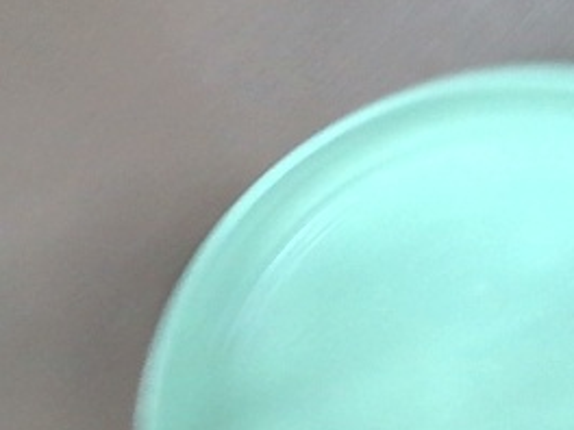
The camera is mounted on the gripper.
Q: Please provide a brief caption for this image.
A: Pale green plate on a brownish-grey surface
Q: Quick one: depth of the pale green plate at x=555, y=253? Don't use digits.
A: Twenty-two centimetres.
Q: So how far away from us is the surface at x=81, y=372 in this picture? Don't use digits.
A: Twenty-four centimetres.
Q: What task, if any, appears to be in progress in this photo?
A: No particular task is evident, as the view shows only part of a dish resting on a plain surface.
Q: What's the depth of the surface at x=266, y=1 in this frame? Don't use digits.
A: Twenty-three centimetres.
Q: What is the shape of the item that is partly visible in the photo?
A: It appears to be round, with a curved raised rim.
